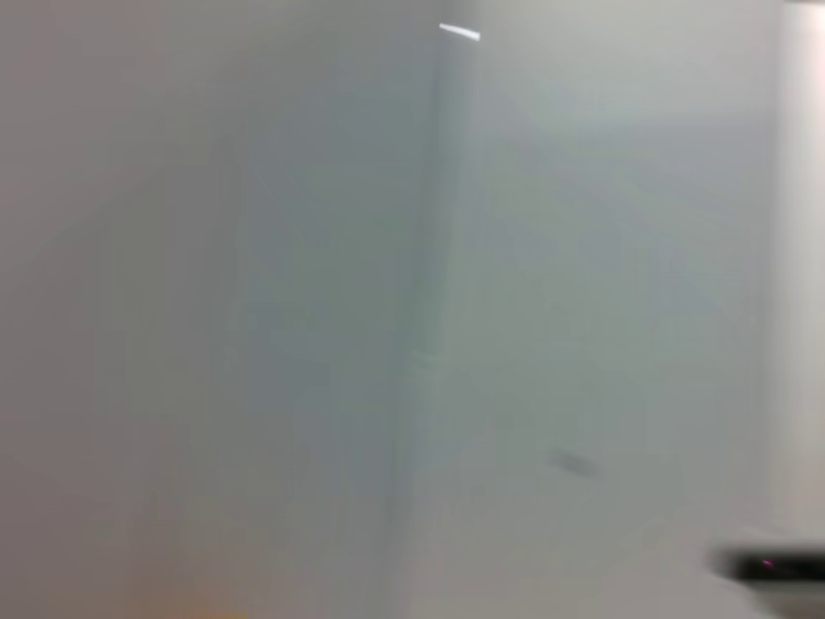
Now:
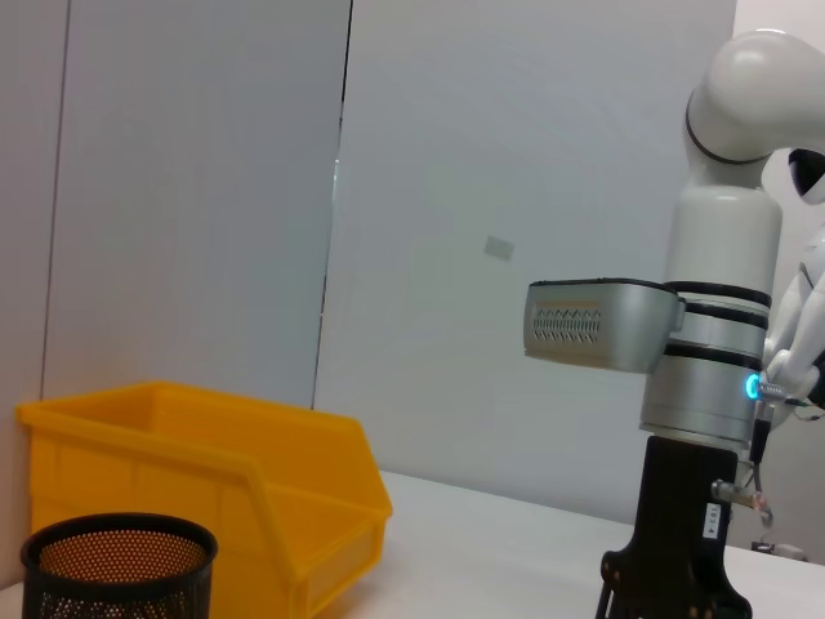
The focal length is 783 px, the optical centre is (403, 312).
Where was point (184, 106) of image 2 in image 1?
[413, 397]
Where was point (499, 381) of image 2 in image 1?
out of view
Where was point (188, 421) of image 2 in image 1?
out of view
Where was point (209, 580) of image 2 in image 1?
out of view
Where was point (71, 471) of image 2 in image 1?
out of view
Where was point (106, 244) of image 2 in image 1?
[351, 526]
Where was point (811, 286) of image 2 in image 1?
out of view
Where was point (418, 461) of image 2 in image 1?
out of view
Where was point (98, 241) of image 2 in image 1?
[345, 524]
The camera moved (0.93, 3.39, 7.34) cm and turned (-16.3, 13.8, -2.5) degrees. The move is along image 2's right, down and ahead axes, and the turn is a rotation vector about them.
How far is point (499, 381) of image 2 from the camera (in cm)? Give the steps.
In image 1: out of view, so can't triangulate
Depth by eye ≈ 85.1 cm
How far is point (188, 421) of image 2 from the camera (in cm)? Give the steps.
In image 1: out of view, so can't triangulate
Depth by eye ≈ 62.3 cm
